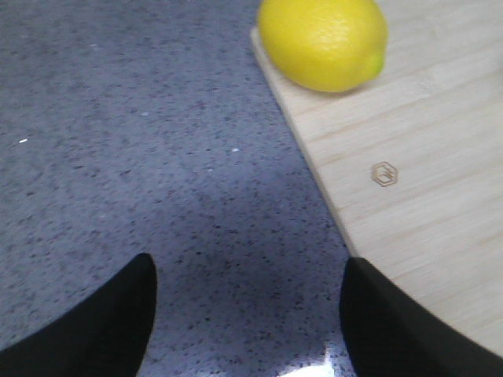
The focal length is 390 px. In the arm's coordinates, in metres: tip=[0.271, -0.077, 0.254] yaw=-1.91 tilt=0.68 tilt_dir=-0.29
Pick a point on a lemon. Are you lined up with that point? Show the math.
Lemon: pixel (325, 43)
Where the gripper would land, going straight down: (251, 292)
Offset right in the image ≈ 0.038 m
Offset up in the image ≈ 0.136 m
Image right, in the arm's axes = (cos(yaw), sin(yaw)) = (cos(-1.91), sin(-1.91)) = (-0.333, -0.943)
Image up, in the arm's axes = (-sin(yaw), cos(yaw)) = (0.943, -0.333)
Move = offset right · image right + offset up · image up = 0.038 · (-0.333, -0.943) + 0.136 · (0.943, -0.333) = (0.116, -0.081) m
Goal = tip + move = (0.271, -0.077) + (0.116, -0.081) = (0.387, -0.158) m
Distance to move = √(0.116² + (-0.081)²) = 0.141 m
Lined up (within 0.02 m)? 0.141 ≥ 0.02, so no
